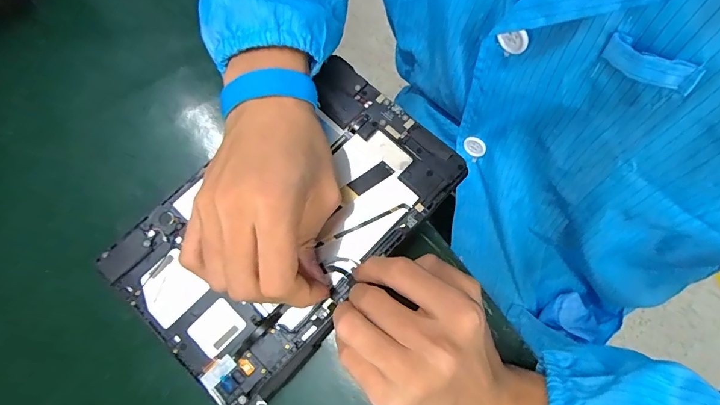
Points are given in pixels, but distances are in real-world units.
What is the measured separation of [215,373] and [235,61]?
0.21 m

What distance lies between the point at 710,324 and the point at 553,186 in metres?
1.06

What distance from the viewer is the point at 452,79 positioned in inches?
11.61

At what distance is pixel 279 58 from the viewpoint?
26.7 centimetres

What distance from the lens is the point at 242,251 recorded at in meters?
0.22

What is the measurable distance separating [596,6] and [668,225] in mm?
129

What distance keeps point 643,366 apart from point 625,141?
135 millimetres

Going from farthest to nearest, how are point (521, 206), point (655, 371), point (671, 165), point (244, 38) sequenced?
1. point (521, 206)
2. point (244, 38)
3. point (655, 371)
4. point (671, 165)

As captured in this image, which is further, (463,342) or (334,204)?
(334,204)

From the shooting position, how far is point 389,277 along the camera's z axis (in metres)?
0.22

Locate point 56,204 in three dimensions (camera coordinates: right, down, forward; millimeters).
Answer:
(-499, 5, 663)

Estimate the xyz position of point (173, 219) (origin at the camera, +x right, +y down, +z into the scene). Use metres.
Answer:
(-0.137, 0.013, 0.289)

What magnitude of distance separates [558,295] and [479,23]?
0.30 metres

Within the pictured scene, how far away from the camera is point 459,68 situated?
280 mm

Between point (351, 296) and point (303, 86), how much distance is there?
14.6 cm

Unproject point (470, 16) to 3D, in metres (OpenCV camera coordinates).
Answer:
(0.073, -0.122, 0.247)

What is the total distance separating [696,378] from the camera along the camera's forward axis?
196 millimetres

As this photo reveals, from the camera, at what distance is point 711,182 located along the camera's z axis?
0.16 metres

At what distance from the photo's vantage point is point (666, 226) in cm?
20.5

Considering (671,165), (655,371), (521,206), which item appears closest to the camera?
(671,165)

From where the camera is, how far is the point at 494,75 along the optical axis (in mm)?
246

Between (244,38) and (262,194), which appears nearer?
(262,194)

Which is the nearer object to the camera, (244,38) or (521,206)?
(244,38)
